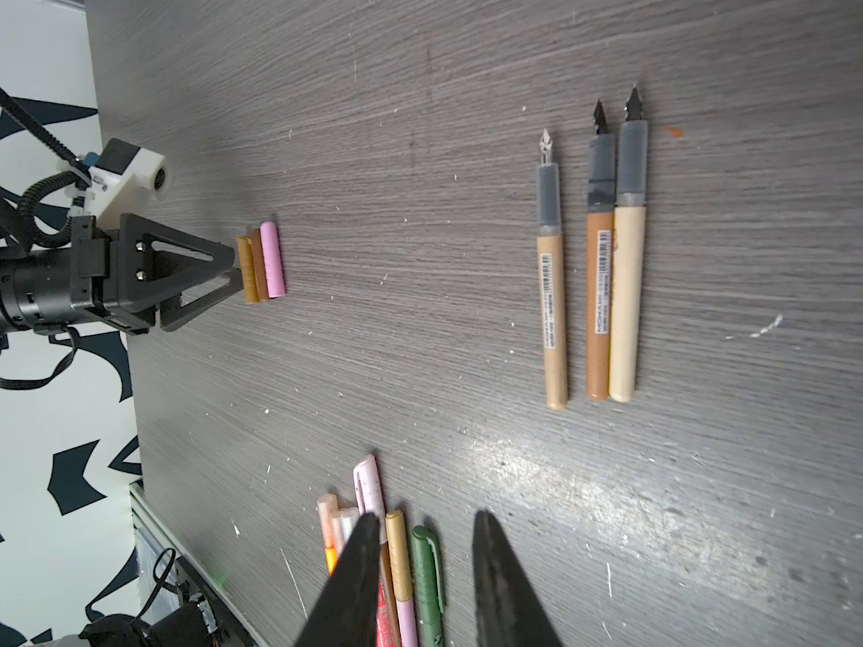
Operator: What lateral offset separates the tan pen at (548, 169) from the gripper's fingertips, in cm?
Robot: right 5.7 cm
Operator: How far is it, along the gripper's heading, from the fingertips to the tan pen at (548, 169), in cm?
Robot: about 14.1 cm
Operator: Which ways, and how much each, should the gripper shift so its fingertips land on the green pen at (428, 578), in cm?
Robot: right 0.1 cm / down 19.8 cm / forward 11.0 cm
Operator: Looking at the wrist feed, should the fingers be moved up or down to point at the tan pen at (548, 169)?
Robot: up
